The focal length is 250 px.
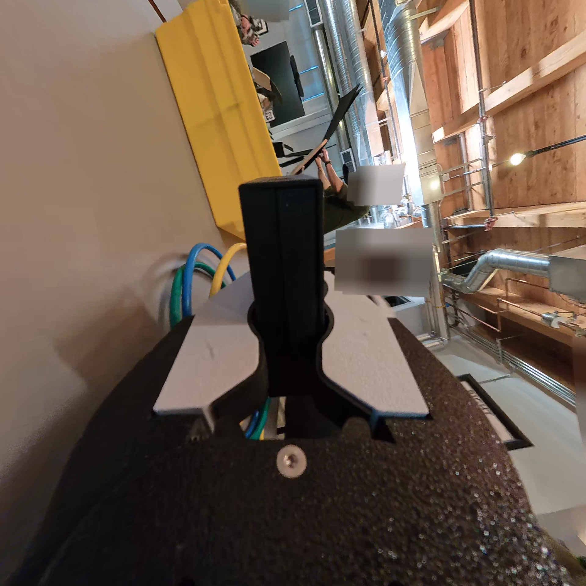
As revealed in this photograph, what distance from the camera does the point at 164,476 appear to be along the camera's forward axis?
4.7cm

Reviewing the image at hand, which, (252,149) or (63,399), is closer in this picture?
(63,399)

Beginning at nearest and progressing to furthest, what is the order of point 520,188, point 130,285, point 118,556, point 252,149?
1. point 118,556
2. point 130,285
3. point 252,149
4. point 520,188

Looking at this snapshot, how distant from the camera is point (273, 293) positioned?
8.4 cm

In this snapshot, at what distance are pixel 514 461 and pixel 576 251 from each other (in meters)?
1.877

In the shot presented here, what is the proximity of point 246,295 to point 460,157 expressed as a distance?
4.829 m

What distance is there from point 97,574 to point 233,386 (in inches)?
1.45

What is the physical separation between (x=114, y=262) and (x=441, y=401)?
16.3cm

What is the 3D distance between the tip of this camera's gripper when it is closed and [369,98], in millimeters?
6368

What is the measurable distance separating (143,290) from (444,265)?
14.848ft

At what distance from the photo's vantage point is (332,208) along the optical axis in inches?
69.22

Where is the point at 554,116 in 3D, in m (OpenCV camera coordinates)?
(2.483, -1.672, 2.333)

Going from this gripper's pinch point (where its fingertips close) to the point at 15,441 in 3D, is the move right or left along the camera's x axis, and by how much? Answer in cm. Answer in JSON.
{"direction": "left", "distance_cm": 8.6}

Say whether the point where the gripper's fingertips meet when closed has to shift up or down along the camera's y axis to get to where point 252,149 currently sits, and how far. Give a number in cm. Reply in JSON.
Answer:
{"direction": "up", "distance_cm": 17.0}

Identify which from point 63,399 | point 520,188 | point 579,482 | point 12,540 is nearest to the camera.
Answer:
point 12,540

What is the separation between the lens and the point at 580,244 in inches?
96.61

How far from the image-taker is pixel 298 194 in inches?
2.81

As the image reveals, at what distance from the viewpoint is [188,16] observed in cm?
30.6

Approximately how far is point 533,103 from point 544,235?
135.9cm

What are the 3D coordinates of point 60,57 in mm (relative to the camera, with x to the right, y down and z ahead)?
(-136, -138, 144)

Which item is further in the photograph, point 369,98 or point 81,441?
point 369,98

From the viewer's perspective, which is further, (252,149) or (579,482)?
(579,482)

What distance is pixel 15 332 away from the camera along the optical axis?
0.085 m

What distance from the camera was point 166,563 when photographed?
38 millimetres

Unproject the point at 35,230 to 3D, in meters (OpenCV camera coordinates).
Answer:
(-0.106, -0.026, 0.101)

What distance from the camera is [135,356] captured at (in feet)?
0.432

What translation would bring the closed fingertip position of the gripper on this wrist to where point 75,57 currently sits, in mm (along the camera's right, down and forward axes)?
(-138, -139, 13)
